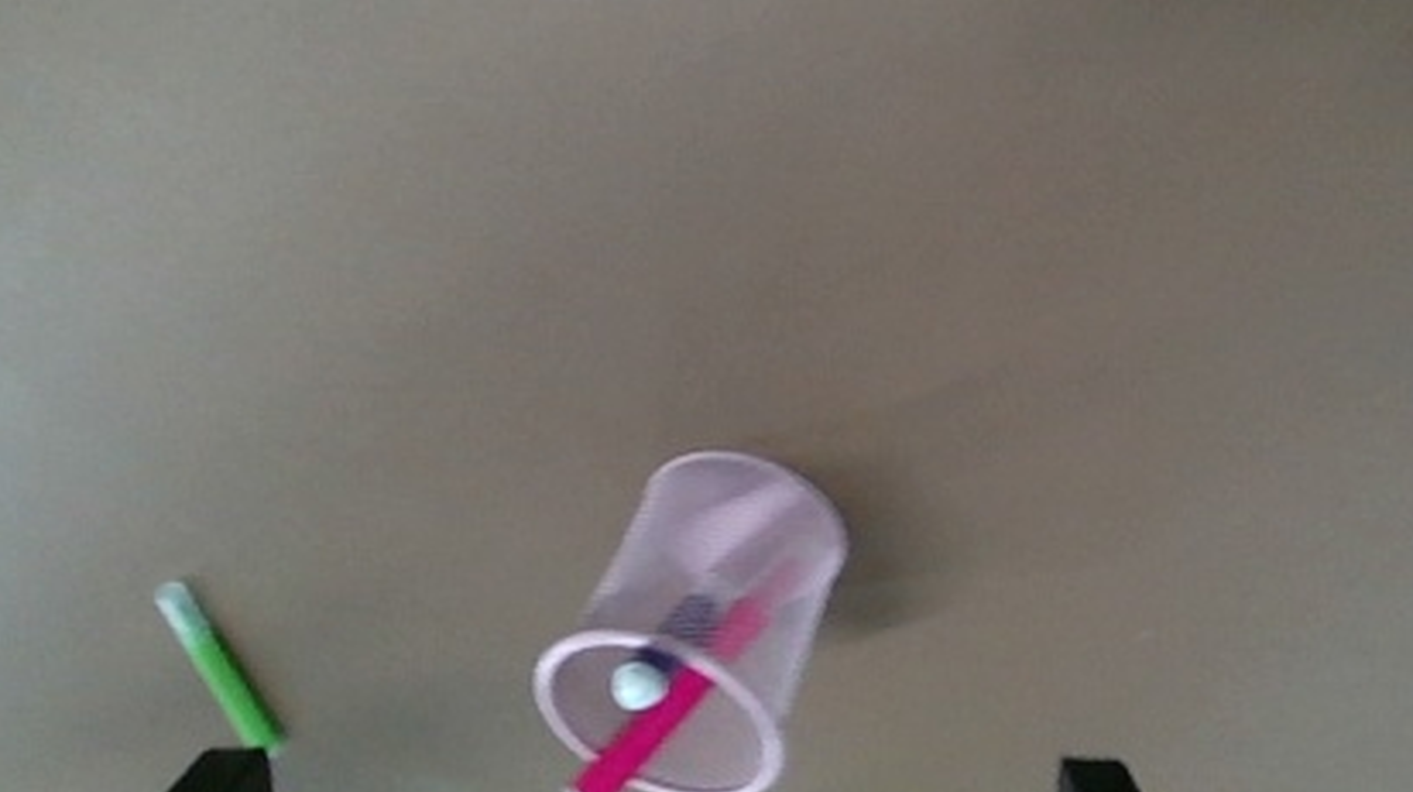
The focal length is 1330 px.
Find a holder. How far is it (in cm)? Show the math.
Location: (728, 526)
Opposite edges: (612, 567), (798, 683)
Span in pixels = √((798 − 612)² + (683 − 567)²) = 219 px
True span ≈ 7.6 cm
Depth = focal length × true span ÷ span in pixels = 1330 × 7.6 ÷ 219 = 46.2 cm
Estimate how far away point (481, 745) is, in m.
0.68
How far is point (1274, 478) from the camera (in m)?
0.43
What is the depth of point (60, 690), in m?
0.79
